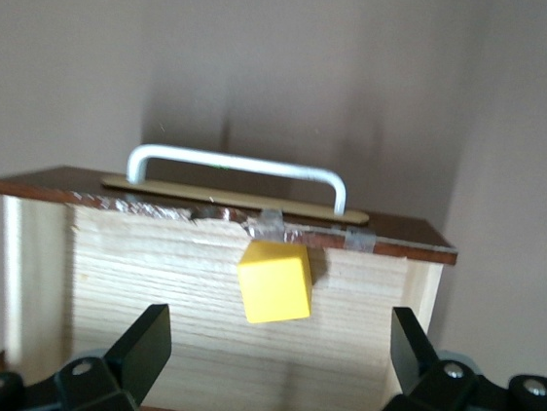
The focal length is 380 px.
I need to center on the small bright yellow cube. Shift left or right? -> left
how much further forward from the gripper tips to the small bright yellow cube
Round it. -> approx. 0.11 metres
